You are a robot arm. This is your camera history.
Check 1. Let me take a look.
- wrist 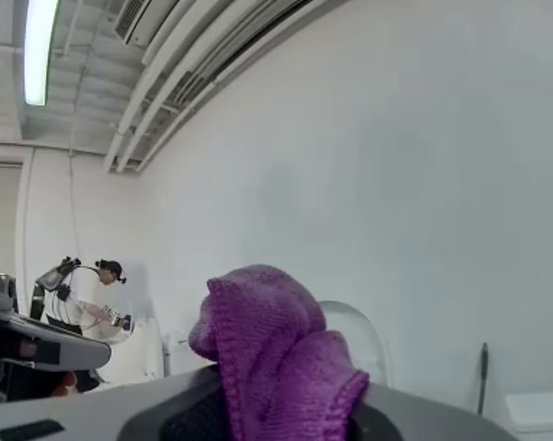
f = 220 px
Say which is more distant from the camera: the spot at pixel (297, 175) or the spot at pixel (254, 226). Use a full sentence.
As for the spot at pixel (297, 175) and the spot at pixel (254, 226), the farther away is the spot at pixel (254, 226).

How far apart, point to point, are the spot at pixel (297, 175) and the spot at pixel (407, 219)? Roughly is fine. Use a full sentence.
The spot at pixel (407, 219) lies at a distance from the spot at pixel (297, 175) of about 0.6 metres.

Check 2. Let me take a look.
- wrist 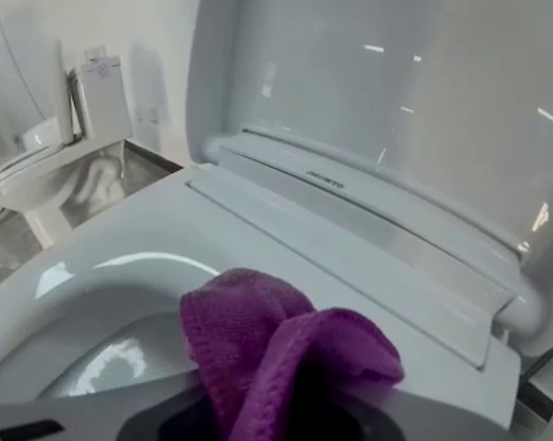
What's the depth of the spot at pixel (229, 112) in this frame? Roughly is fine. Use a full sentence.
The distance between the lens and the spot at pixel (229, 112) is 0.3 metres.

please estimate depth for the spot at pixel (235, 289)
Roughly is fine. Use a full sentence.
The spot at pixel (235, 289) appears at a camera distance of 0.1 metres.

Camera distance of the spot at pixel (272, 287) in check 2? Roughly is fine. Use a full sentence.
The estimated depth of the spot at pixel (272, 287) in check 2 from the camera is 0.1 metres.

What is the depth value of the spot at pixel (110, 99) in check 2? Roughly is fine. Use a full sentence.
The camera is separated from the spot at pixel (110, 99) in check 2 by 0.7 metres.

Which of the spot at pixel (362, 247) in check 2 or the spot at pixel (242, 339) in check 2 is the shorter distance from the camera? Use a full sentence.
For the spot at pixel (362, 247) in check 2 versus the spot at pixel (242, 339) in check 2, closer to the camera is the spot at pixel (242, 339) in check 2.

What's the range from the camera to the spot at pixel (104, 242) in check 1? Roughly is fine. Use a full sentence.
The depth at the spot at pixel (104, 242) in check 1 is 2.4 metres.

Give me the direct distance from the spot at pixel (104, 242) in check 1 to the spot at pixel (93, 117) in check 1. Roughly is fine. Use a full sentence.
Going straight from the spot at pixel (104, 242) in check 1 to the spot at pixel (93, 117) in check 1 covers 1.6 metres.

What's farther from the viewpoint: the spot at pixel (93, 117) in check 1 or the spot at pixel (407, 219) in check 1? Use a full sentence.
Depth comparison of the spot at pixel (93, 117) in check 1 and the spot at pixel (407, 219) in check 1: the farther is the spot at pixel (93, 117) in check 1.

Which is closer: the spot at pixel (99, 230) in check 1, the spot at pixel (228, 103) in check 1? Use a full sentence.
Depth-wise, of the spot at pixel (99, 230) in check 1 and the spot at pixel (228, 103) in check 1, the nearer is the spot at pixel (228, 103) in check 1.

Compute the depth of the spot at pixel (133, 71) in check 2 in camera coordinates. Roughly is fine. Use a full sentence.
The distance between the lens and the spot at pixel (133, 71) in check 2 is 1.1 metres.

